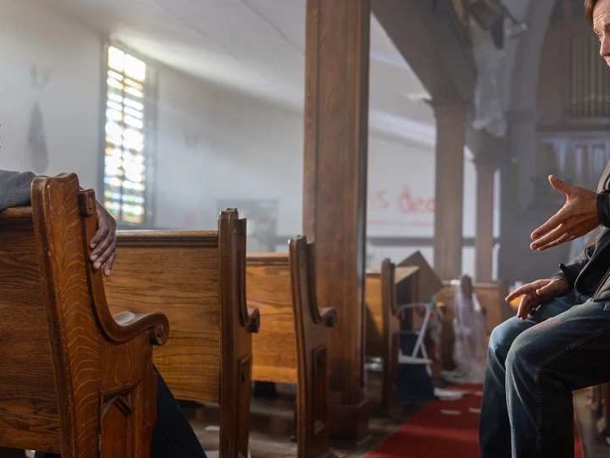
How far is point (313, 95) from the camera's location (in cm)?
389

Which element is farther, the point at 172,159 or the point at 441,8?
the point at 172,159

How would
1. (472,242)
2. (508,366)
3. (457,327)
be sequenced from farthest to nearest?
(472,242) > (457,327) > (508,366)

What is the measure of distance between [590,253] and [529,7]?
945 centimetres

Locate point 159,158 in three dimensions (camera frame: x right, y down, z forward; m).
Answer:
(-2.19, -1.06, 13.47)

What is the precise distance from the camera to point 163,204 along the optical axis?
13.7 m

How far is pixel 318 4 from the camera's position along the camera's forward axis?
12.8 feet

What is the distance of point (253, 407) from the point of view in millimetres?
4384

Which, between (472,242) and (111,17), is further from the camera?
(472,242)

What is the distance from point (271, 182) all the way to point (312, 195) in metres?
10.7

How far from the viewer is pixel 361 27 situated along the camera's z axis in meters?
3.88

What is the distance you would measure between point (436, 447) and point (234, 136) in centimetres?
1164

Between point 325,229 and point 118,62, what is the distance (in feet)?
27.9

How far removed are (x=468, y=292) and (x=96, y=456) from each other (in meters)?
4.50

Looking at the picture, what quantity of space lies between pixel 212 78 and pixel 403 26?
7.65 meters

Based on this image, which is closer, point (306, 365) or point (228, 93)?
point (306, 365)

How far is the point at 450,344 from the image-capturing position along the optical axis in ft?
19.9

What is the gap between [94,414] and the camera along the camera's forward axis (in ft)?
5.27

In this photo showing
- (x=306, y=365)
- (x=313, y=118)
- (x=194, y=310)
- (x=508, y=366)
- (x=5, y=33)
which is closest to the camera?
(x=508, y=366)

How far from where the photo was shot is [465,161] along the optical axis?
13821 millimetres

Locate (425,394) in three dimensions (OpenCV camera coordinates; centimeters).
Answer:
(64, 88, 483)

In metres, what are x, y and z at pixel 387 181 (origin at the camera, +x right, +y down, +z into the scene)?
(1.26, -0.74, 13.88)

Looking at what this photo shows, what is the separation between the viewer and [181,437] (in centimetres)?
189
